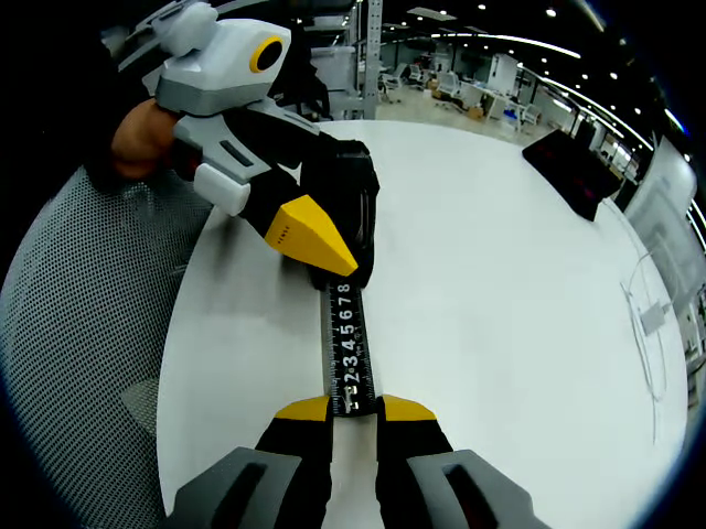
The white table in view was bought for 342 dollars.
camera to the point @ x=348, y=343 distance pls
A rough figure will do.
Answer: approx. 14 cm
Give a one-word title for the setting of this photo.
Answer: Office
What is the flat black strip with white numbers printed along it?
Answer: A measuring tape or ruler
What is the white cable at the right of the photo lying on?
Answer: The white table
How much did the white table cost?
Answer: 342 dollars
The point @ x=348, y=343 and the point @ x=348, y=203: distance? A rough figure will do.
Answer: approx. 8 cm
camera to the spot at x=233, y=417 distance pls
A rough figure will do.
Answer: approx. 11 cm
